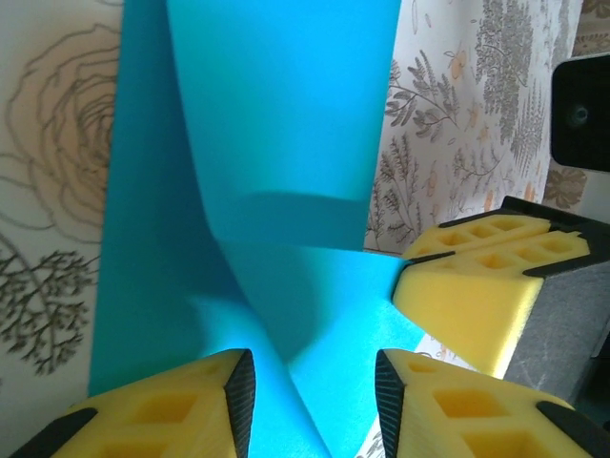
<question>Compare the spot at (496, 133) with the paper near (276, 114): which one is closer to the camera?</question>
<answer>the paper near (276, 114)</answer>
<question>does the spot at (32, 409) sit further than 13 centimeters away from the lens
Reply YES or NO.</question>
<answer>NO</answer>
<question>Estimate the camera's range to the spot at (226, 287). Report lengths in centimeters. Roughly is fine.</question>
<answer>10 centimeters</answer>
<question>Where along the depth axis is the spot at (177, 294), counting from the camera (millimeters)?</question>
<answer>88 millimeters</answer>
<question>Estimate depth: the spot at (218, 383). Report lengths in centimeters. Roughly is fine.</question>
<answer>7 centimeters</answer>
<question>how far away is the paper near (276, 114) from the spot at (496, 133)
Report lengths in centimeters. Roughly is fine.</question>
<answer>24 centimeters</answer>
